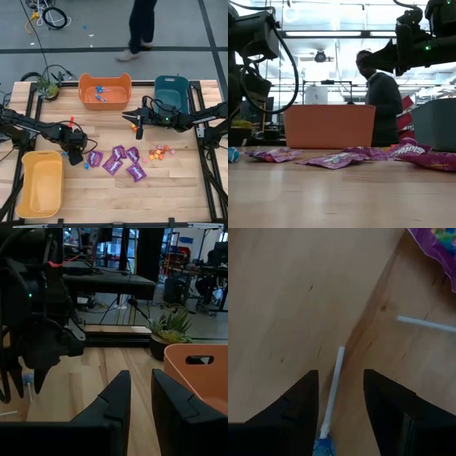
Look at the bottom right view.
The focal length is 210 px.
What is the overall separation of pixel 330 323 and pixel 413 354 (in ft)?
0.168

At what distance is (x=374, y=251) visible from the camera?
10.4 cm

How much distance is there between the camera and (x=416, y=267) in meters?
0.110

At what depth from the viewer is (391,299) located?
4.37 inches

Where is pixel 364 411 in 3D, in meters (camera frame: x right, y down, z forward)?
(0.013, 0.041, 0.123)

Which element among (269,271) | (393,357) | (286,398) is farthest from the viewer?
(393,357)

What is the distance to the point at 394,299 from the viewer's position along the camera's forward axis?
0.365 ft

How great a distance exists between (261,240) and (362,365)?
81 mm

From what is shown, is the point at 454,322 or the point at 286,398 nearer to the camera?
the point at 286,398

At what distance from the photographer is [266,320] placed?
101 millimetres

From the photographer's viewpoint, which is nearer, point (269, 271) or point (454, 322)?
point (269, 271)

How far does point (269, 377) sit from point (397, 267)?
0.088m

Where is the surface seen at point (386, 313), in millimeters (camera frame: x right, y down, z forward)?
(23, -15, 112)

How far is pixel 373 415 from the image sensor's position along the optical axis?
0.092 meters

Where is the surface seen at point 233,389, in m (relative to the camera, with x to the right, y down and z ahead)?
(-0.059, 0.026, 0.105)

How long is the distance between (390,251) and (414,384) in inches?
2.96

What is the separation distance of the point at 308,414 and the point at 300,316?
0.051 meters

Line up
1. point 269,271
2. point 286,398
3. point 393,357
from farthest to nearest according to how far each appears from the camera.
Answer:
point 393,357 > point 269,271 > point 286,398

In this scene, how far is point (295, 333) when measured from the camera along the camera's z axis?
105 millimetres

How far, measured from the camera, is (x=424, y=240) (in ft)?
0.326

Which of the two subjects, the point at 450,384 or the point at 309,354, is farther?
the point at 450,384

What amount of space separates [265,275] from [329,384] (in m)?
0.066

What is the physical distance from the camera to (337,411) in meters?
0.120
